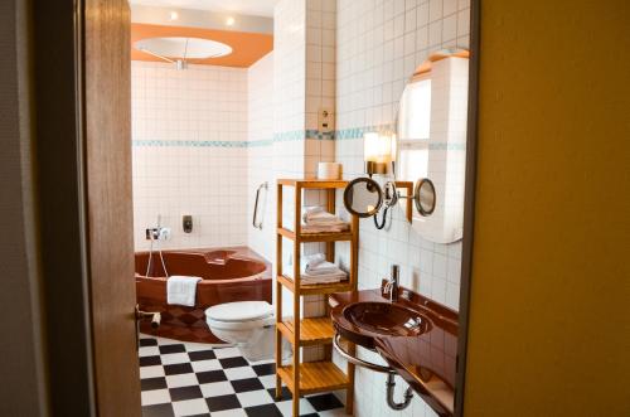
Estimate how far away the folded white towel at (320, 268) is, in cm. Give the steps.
Endpoints: (303, 272), (341, 270)
Physical span ~ 21.5 cm
Apparent span = sqrt((341 - 303)**2 + (272 - 270)**2) = 38 px
Focal length ~ 470 px
Depth = focal length * physical span / apparent span = 470 * 21.5 / 38 = 265.9 cm
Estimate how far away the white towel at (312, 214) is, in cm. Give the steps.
Endpoints: (302, 220), (323, 208)
Physical span ~ 13.8 cm
Apparent span = sqrt((323 - 302)**2 + (220 - 208)**2) = 24 px
Depth = focal length * physical span / apparent span = 470 * 13.8 / 24 = 270.2 cm
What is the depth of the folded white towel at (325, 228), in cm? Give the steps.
Endpoints: (301, 230), (349, 226)
Physical span ~ 26.6 cm
Apparent span = sqrt((349 - 301)**2 + (230 - 226)**2) = 48 px
Depth = focal length * physical span / apparent span = 470 * 26.6 / 48 = 260.5 cm
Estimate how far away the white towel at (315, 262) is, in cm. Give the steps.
Endpoints: (302, 265), (325, 258)
Physical span ~ 13.7 cm
Apparent span = sqrt((325 - 302)**2 + (265 - 258)**2) = 24 px
Depth = focal length * physical span / apparent span = 470 * 13.7 / 24 = 268.3 cm
